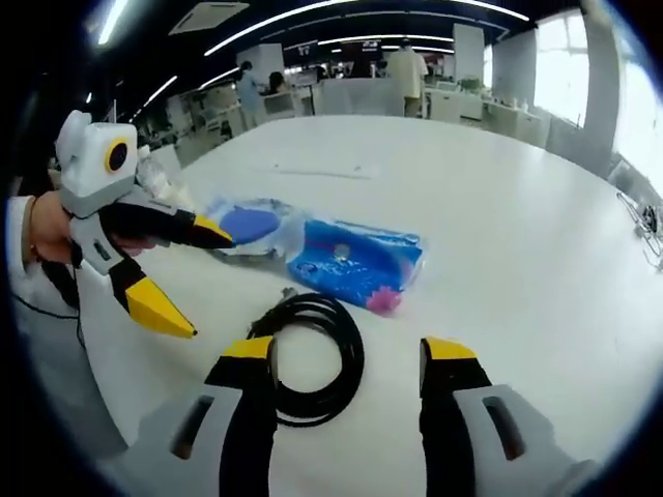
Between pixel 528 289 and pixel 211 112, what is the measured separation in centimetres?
580.4

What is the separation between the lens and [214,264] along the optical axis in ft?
0.87

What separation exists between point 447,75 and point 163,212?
592.7cm

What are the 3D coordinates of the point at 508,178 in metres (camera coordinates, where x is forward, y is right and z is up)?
(0.377, 0.369, 0.141)

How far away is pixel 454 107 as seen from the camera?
86.68 inches

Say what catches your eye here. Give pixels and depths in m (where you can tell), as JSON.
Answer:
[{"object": "cable", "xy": [352, 357]}, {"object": "bag", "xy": [249, 223], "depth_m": 0.305}, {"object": "tissue pack", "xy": [357, 264], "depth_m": 0.234}, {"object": "table", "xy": [497, 207], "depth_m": 0.301}]

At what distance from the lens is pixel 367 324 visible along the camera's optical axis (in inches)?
7.50

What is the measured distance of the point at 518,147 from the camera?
1.831 feet

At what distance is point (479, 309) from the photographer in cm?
18.4

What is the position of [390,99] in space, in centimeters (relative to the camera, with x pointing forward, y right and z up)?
(94.9, 23.9, 73.4)

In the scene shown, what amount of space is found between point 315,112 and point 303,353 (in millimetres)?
3886

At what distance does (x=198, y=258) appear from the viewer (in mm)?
277

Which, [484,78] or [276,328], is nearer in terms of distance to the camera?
[276,328]

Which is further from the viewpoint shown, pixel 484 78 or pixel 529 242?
pixel 484 78

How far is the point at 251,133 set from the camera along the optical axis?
2.844 feet

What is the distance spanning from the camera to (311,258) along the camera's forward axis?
245 millimetres

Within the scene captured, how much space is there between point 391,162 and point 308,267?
0.32 metres

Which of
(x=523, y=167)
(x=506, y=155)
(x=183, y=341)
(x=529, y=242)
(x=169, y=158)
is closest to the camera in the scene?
(x=183, y=341)
